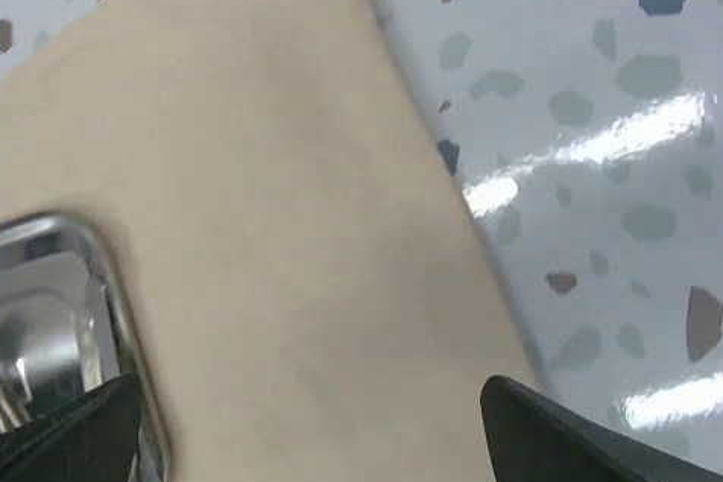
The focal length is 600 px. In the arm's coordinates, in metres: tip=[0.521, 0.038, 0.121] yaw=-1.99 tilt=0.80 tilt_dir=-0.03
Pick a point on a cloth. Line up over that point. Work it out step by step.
Cloth: pixel (322, 318)
Where the gripper would land: (410, 324)
Offset right in the picture ≈ -0.039 m
Offset up in the picture ≈ 0.000 m
Picture right, in the arm's axes = (cos(yaw), sin(yaw)) = (cos(-1.99), sin(-1.99)) = (-0.407, -0.913)
Picture up, in the arm's axes = (-sin(yaw), cos(yaw)) = (0.913, -0.407)
Move = offset right × picture right + offset up × picture up = -0.039 × (-0.407, -0.913) + 0.000 × (0.913, -0.407) = (0.016, 0.036) m
Target = tip + move = (0.521, 0.038) + (0.016, 0.036) = (0.537, 0.074) m
Distance to move = √(0.016² + 0.036²) = 0.039 m
Lined up already (within 0.02 m)? 0.039 ≥ 0.02, so no
